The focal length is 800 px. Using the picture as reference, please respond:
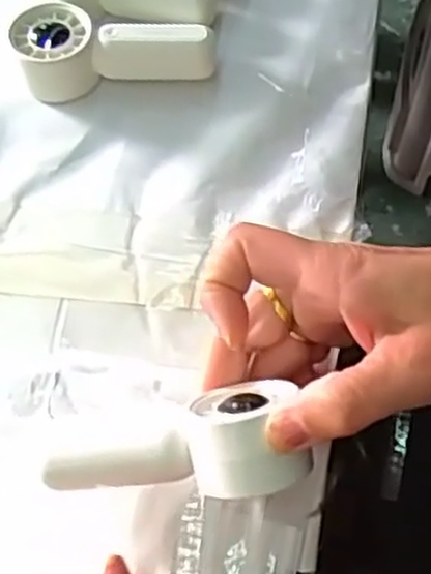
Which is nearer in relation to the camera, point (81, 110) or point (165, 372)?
point (165, 372)

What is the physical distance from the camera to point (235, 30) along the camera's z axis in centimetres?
46.2

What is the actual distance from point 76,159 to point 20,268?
6.8 cm

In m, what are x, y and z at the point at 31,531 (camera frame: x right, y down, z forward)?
(-0.078, 0.104, 0.359)

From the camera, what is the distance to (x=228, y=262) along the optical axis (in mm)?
316

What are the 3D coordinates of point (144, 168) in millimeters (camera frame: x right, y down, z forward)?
(-38, -64, 429)

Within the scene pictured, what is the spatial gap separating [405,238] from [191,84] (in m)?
0.82

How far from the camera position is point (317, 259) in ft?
1.00

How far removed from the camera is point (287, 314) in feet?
1.08

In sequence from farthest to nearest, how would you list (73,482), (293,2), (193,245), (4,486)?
(293,2), (193,245), (4,486), (73,482)

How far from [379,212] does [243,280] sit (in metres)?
0.94

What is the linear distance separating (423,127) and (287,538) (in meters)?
0.89

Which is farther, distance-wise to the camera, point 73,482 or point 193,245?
point 193,245

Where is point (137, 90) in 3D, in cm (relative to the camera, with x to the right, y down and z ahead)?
(-4.4, -11.1, 44.6)

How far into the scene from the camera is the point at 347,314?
0.982 ft

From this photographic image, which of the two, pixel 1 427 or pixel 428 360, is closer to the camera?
pixel 428 360

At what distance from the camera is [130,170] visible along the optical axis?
0.43m

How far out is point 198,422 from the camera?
0.31m

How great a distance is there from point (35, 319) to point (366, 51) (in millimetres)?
233

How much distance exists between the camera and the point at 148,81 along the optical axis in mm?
445

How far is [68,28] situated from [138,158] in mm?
83

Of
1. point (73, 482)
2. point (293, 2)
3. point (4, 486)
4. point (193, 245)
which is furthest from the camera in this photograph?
point (293, 2)

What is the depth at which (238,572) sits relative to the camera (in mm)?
343
